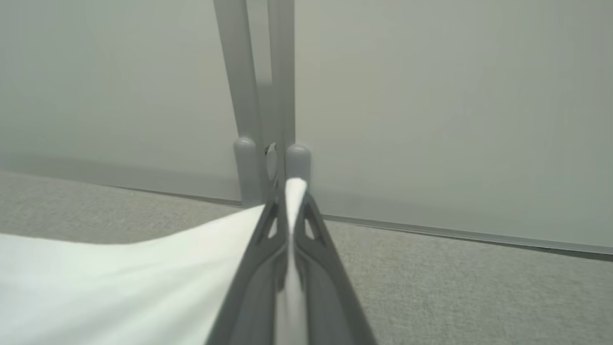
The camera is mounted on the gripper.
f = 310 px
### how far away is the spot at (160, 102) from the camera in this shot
roughly 46.5 centimetres

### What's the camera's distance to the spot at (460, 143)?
roughly 45.5 centimetres

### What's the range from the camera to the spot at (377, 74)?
roughly 40.0 centimetres

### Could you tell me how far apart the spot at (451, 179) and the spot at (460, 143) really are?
roughly 6.5 centimetres

